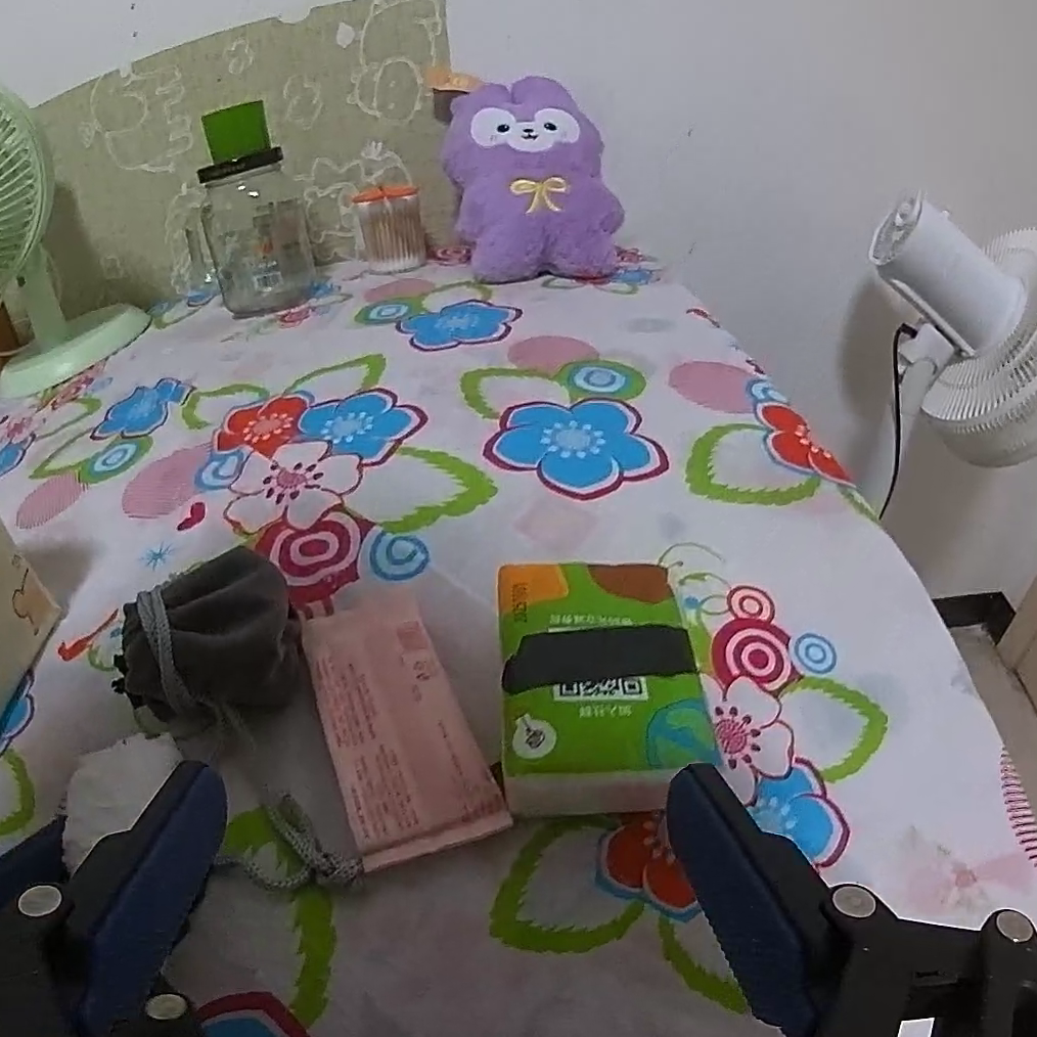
Q1. the pink packet @ x=418, y=787 how wide
Tell me briefly.
A1. Roughly 3.7 cm.

Q2. Checking: how far is the pink packet @ x=418, y=787 from my camera right now? Tell me briefly.
A2. Maybe 15.7 cm.

